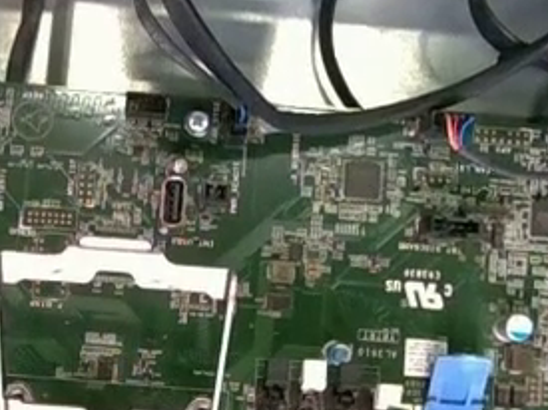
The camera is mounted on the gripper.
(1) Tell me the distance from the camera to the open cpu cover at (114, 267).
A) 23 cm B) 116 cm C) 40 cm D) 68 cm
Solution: A
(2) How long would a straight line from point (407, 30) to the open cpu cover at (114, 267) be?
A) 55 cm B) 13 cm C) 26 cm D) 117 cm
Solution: B
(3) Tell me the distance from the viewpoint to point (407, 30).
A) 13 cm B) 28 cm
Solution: B
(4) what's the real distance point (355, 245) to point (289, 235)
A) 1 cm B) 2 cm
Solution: B
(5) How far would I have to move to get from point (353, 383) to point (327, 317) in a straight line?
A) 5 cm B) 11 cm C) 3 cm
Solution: C
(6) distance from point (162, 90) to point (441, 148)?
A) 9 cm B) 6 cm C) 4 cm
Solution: A
